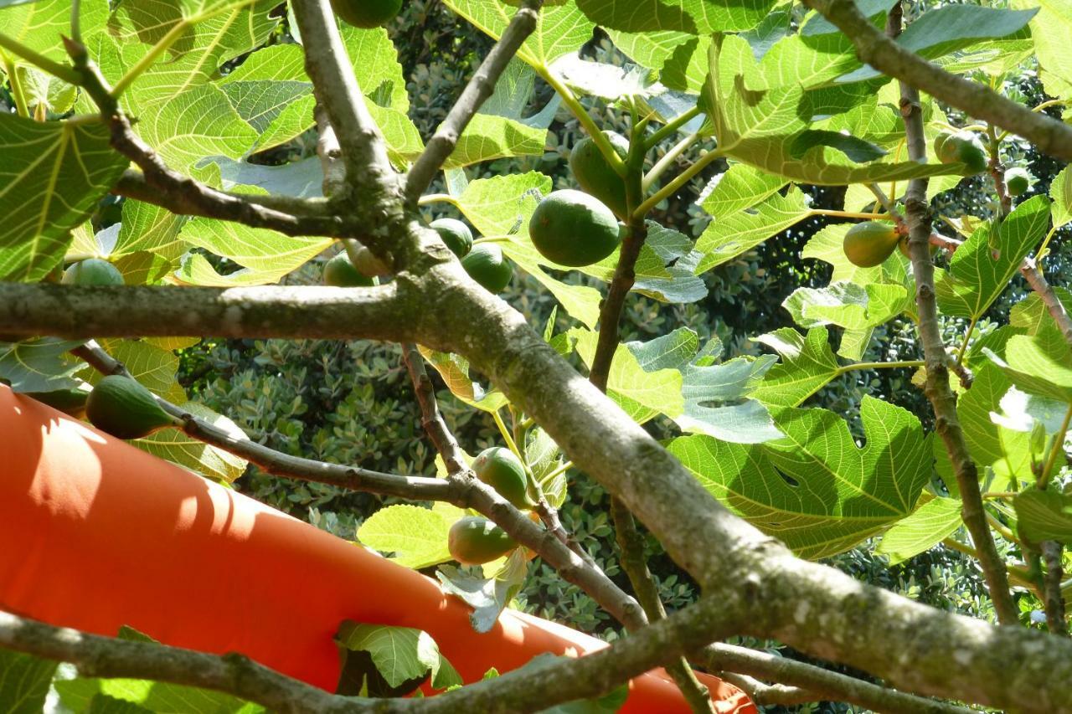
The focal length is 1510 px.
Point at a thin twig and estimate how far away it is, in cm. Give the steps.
Pixel: (597, 378)
Opposite edges: (631, 138), (696, 709)
Apparent span = sqrt((696 - 631)^2 + (709 - 138)^2) = 575 px
Physical span: about 29.9 cm
Depth = focal length * physical span / apparent span = 1510 * 29.9 / 575 = 78.5 cm
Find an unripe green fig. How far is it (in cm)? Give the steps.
Pixel: (574, 228)
Opposite edges: (529, 218), (619, 238)
Apparent span = sqrt((619 - 529)^2 + (238 - 218)^2) = 92 px
Physical span: about 5.4 cm
Depth = focal length * physical span / apparent span = 1510 * 5.4 / 92 = 88.6 cm
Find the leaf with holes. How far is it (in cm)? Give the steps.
Pixel: (818, 476)
Opposite edges: (700, 482), (930, 470)
Apparent span = sqrt((930 - 700)^2 + (482 - 470)^2) = 230 px
Physical span: about 15.0 cm
Depth = focal length * physical span / apparent span = 1510 * 15.0 / 230 = 98.5 cm
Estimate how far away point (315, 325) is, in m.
0.667
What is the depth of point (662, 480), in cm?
58.6
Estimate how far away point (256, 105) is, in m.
0.958
